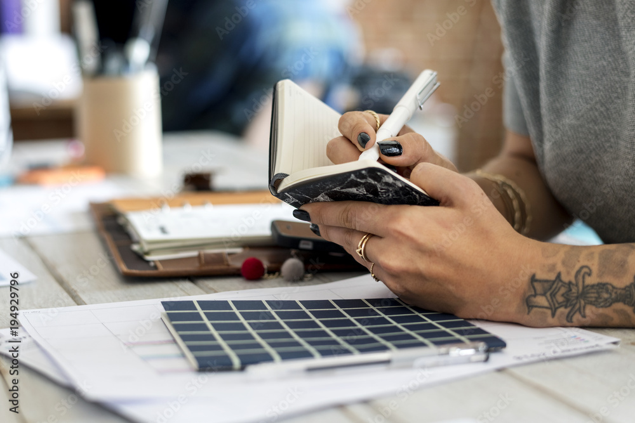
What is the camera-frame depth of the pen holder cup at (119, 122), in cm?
128.3
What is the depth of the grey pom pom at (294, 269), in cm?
64.9
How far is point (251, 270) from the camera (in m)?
0.65
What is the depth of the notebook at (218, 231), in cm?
76.9
